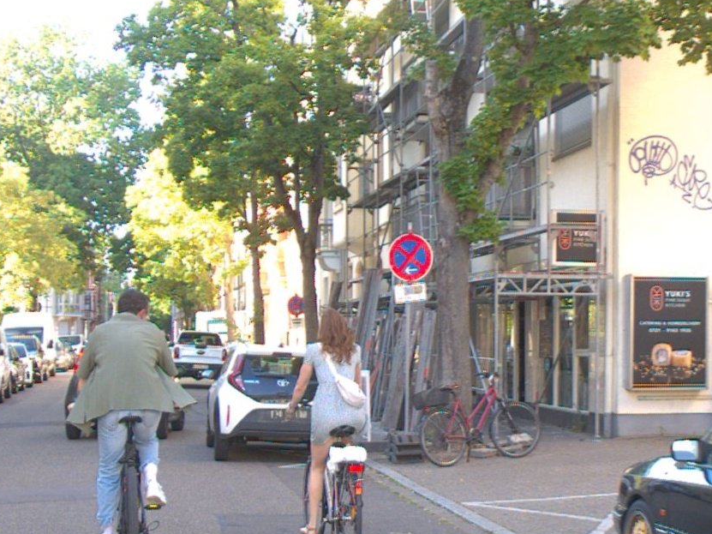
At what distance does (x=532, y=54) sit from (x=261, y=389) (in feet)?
18.0

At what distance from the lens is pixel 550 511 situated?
12781mm

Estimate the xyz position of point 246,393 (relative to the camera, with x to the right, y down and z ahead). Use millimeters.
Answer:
(-1436, 1596, 18277)

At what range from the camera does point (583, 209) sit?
72.2 feet

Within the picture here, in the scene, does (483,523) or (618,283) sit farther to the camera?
(618,283)

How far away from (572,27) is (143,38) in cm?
1949

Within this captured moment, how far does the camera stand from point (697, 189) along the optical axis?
805 inches

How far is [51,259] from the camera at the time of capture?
7516cm

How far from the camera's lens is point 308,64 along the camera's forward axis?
1147 inches

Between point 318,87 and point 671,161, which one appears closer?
point 671,161

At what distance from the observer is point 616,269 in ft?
66.9

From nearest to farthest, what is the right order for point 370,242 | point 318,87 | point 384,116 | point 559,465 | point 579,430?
point 559,465 < point 579,430 < point 318,87 < point 384,116 < point 370,242

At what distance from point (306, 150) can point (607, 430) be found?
47.4 feet

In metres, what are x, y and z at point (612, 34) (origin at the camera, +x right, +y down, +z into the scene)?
(3.02, -2.60, 16.29)

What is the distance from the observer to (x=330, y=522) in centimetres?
1016

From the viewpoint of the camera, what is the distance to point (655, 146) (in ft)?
66.8

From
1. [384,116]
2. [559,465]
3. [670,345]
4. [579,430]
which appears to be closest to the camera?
[559,465]

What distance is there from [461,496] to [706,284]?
7518 mm

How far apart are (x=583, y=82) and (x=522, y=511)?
792 cm

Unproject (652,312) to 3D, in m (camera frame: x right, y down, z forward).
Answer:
(4.32, 0.63, 19.96)

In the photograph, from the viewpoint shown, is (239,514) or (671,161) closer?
(239,514)

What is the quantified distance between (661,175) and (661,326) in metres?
2.16

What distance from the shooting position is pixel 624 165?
20.3 meters
